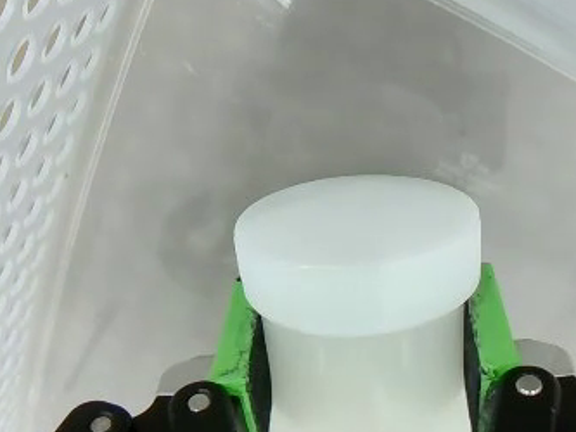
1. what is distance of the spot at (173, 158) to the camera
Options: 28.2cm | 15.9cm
15.9cm
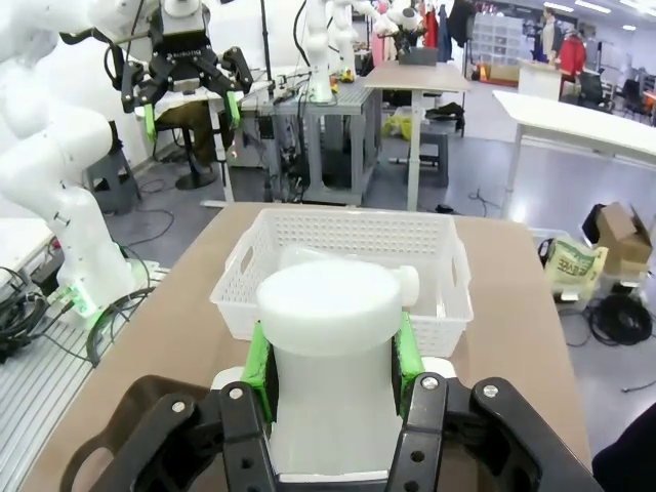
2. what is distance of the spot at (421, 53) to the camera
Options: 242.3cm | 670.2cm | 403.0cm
242.3cm
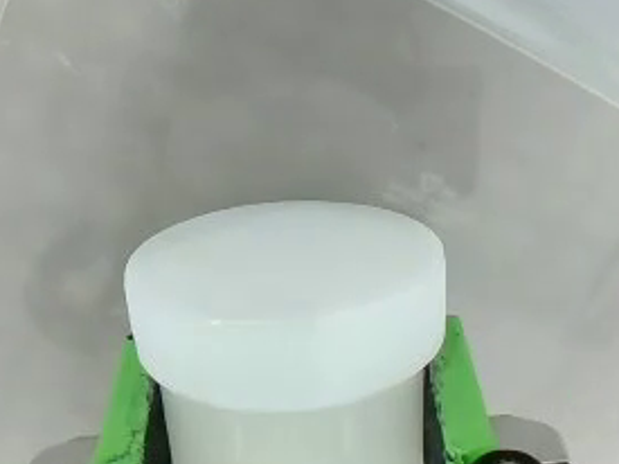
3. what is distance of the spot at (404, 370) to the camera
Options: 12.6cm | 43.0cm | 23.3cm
12.6cm
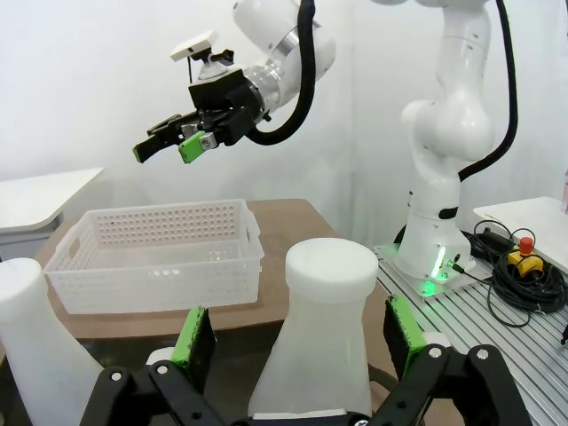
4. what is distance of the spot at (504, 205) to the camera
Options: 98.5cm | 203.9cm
98.5cm
